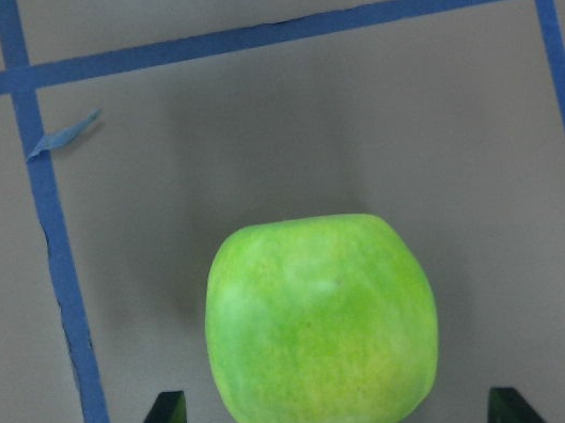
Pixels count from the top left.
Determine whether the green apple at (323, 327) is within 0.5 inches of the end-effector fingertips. No.
